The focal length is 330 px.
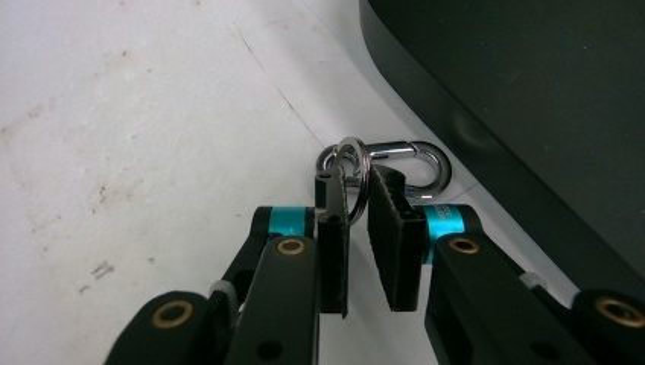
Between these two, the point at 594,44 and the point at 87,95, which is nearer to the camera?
the point at 594,44

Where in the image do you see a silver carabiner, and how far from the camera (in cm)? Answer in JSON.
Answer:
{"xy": [414, 161], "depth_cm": 12.5}

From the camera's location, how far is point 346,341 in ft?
0.355

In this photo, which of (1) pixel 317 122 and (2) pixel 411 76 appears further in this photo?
(1) pixel 317 122

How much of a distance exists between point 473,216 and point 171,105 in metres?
0.136

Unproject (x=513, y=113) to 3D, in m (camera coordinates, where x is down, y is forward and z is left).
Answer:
(-0.026, 0.124, -0.072)

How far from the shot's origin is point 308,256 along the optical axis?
6.4cm

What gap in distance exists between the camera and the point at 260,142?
0.138m

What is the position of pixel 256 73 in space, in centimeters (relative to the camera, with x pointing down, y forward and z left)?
(-4.9, 15.0, 3.0)

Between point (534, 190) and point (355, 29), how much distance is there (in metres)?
0.102

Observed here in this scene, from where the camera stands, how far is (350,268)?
11.6cm

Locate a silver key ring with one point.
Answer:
[353,161]

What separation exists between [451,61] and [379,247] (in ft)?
0.293

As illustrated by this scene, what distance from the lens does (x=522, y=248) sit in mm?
109

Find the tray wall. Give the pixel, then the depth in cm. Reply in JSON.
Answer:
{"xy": [426, 99], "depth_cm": 11.5}

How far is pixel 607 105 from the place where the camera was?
11.9 cm

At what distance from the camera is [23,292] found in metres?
0.132

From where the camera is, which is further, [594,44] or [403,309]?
[594,44]

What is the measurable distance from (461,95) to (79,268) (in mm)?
167

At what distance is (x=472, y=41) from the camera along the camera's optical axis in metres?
0.136
